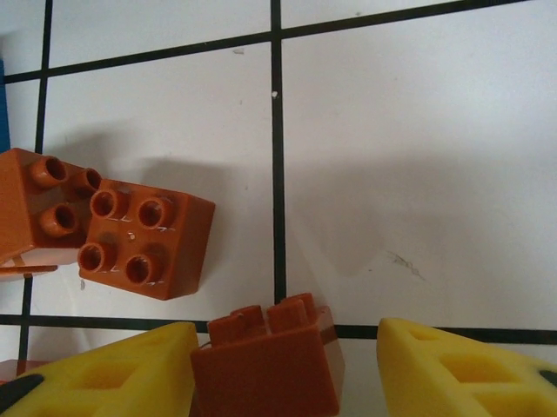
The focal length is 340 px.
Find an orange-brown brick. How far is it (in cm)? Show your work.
Location: (145, 247)
Opposite edges: (89, 228), (204, 253)
Size in the image = sqrt((204 - 89)^2 + (253 - 228)^2) = 118 px
Physical size: about 3.6 cm
Depth = focal length * physical size / size in the image = 340 * 3.6 / 118 = 10.4 cm
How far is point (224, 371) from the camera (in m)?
0.080
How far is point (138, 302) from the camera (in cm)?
12.0
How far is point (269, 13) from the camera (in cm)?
12.2
